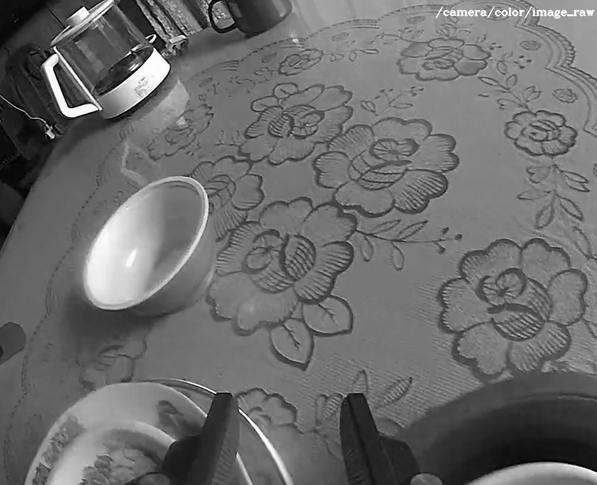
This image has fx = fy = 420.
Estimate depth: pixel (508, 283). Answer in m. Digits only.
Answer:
0.216
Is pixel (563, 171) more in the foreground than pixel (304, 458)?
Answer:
No
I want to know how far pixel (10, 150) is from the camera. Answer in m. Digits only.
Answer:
2.111
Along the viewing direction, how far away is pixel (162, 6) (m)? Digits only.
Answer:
1.590
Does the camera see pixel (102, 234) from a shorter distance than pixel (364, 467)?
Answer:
No
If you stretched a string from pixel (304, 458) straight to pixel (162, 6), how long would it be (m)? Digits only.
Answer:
1.929
